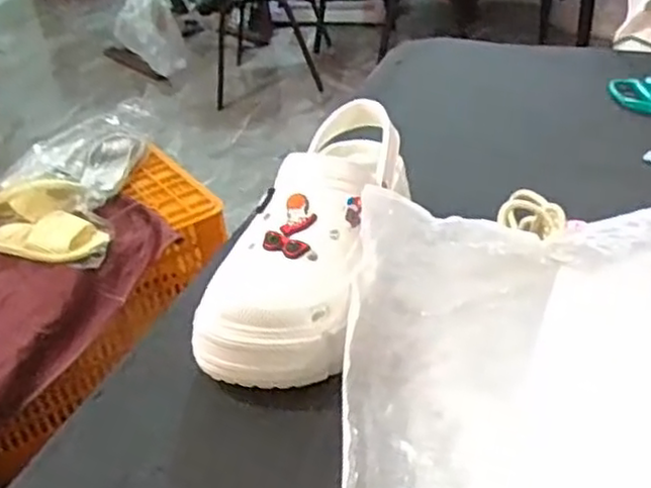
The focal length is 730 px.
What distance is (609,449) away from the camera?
1.229 ft

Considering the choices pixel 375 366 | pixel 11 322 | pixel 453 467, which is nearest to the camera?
pixel 453 467

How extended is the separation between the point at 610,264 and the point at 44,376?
1.072 meters

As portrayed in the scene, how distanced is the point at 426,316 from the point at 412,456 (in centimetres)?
10.3

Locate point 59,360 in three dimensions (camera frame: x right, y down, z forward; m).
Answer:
(-0.478, 0.208, 1.302)

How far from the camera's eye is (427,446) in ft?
1.380

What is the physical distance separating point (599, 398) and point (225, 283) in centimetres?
23.1

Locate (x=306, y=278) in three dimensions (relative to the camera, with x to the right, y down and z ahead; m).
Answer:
(-0.012, 0.022, 0.467)

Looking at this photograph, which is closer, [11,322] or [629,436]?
[629,436]

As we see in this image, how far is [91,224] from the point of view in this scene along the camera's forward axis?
134.2 centimetres

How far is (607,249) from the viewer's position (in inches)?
19.75

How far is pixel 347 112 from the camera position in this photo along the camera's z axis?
23.15 inches

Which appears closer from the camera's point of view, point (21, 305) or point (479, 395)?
point (479, 395)

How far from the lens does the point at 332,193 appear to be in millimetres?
497

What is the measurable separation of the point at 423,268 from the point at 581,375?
142 millimetres

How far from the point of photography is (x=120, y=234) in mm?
1353

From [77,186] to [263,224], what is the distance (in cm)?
96.4

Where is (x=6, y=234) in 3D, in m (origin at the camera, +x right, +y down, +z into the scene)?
(-0.606, -0.017, 1.379)

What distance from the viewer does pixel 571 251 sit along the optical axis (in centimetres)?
51.5

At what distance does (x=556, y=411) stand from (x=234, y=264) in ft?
0.719

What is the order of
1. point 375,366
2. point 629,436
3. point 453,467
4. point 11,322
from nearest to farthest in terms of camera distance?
point 629,436 → point 453,467 → point 375,366 → point 11,322

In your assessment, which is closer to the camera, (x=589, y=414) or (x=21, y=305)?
(x=589, y=414)

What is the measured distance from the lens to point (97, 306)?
1.339 meters
